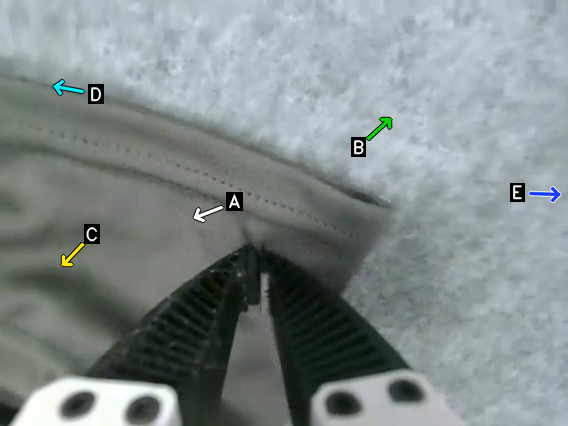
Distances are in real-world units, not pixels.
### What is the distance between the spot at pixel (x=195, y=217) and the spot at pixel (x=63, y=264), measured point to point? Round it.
0.04 m

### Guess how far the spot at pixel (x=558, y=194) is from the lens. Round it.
0.11 m

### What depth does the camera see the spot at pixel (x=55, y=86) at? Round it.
0.10 m

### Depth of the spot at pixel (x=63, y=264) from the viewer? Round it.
0.12 m

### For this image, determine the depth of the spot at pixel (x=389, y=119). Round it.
0.11 m

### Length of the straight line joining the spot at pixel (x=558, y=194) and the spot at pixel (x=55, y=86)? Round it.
0.14 m

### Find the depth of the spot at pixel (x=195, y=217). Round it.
0.11 m

